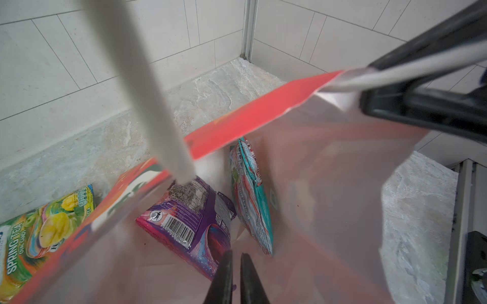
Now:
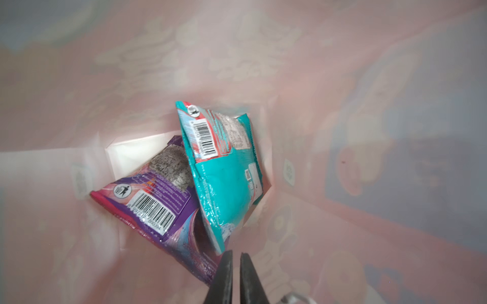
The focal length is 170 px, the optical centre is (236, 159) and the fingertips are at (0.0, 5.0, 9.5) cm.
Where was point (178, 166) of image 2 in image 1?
[190, 193]
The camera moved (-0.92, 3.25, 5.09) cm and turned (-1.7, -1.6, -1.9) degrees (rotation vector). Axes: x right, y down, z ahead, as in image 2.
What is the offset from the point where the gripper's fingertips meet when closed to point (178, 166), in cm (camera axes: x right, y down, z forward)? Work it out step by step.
Same point in image 1: (190, 193)
Lens distortion: small, but non-square pixels can throw off triangulation
Depth by eye ≈ 17.7 cm
Right of the camera = (x - centre x) * depth / focal length = (178 - 236) * 17.7 / 170 = -6.0 cm
Down from the camera = (y - centre y) * depth / focal length = (166 - 159) * 17.7 / 170 = 0.7 cm
From the fingertips = (right, down, depth) - fingertips = (-6.0, 0.7, 17.7) - (0.0, 5.0, 9.5) = (-6.0, -4.3, 8.2) cm
Is that point where the fingertips would close? no
